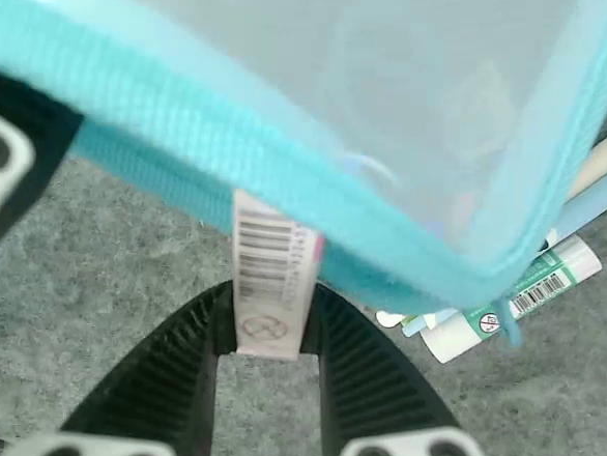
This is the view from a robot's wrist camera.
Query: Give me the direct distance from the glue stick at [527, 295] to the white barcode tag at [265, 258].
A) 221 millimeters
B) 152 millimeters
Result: B) 152 millimeters
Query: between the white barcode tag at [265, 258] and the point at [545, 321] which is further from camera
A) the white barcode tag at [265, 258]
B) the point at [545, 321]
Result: B) the point at [545, 321]
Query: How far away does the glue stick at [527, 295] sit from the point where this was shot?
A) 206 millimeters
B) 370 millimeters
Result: A) 206 millimeters
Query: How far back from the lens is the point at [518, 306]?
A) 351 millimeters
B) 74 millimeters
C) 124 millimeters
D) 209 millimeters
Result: D) 209 millimeters
